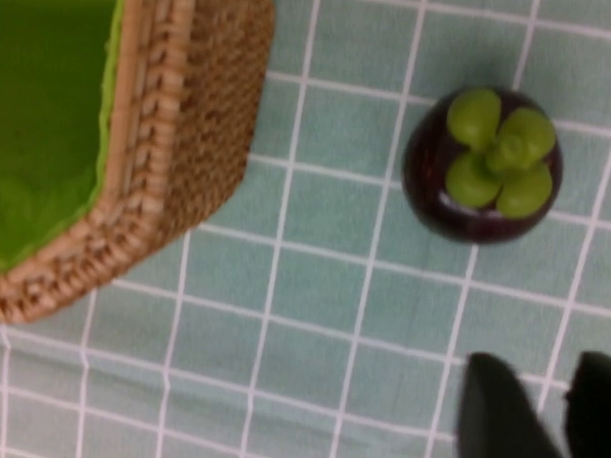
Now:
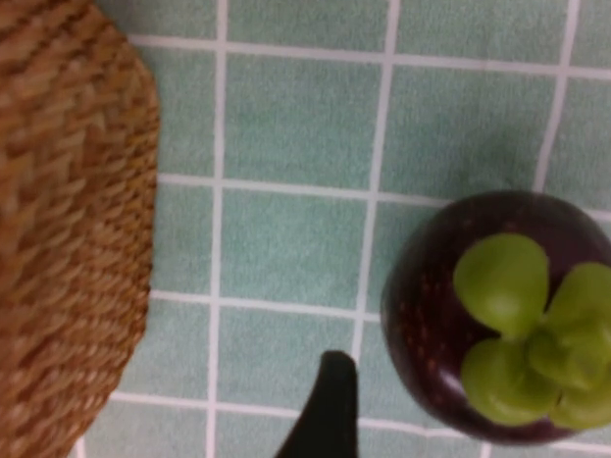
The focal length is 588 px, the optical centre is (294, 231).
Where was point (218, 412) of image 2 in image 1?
[282, 248]
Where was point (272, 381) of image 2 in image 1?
[321, 227]
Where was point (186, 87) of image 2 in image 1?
[291, 16]
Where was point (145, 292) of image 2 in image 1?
[246, 151]
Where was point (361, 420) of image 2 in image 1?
[378, 262]
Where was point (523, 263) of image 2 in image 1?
[486, 103]
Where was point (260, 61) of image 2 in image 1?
[340, 2]
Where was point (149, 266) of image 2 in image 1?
[251, 133]
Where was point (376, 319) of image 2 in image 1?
[397, 186]
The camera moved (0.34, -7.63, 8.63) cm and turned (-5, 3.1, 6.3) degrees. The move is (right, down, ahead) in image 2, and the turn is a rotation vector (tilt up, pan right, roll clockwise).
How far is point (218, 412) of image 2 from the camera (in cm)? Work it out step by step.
Same point in image 1: (282, 248)
Lens distortion: small
Without the rotation = (282, 248) rotated by (5, -3.1, -6.3) degrees = (249, 200)
Parallax in y = 200 - 412 = -212 px
Pixels from centre = 200 - 231 = -31 px
Depth = (focal length * move down - pixels from centre * move ahead) / parallax = (588 * (-7.63) - (-31) * 8.63) / (-212) = (-4486.44 - (-267.53)) / (-212) = -4218.91 / (-212) = 19.9 cm
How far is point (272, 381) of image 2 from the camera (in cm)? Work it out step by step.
Same point in image 1: (321, 227)
Lens distortion: small
Without the rotation = (321, 227) rotated by (5, -3.1, -6.3) degrees = (286, 174)
Parallax in y = 174 - 381 = -207 px
Pixels from centre = 174 - 231 = -57 px
Depth = (focal length * move down - pixels from centre * move ahead) / parallax = (588 * (-7.63) - (-57) * 8.63) / (-207) = (-4486.44 - (-491.91)) / (-207) = -3994.53 / (-207) = 19.3 cm
